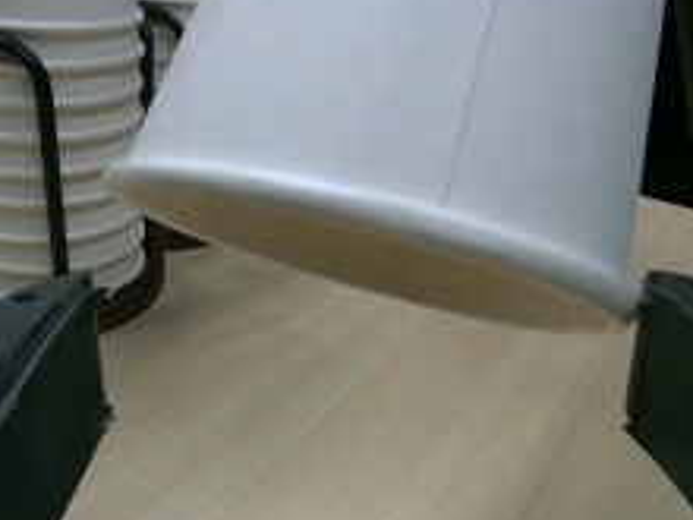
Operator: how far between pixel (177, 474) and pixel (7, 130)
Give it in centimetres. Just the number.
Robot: 14.0
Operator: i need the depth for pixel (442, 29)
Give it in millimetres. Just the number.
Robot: 75
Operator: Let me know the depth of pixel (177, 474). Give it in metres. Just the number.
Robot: 0.229
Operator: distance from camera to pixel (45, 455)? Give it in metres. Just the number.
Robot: 0.078
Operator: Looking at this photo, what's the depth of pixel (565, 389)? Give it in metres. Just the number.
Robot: 0.295
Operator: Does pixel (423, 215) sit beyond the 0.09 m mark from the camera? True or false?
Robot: false
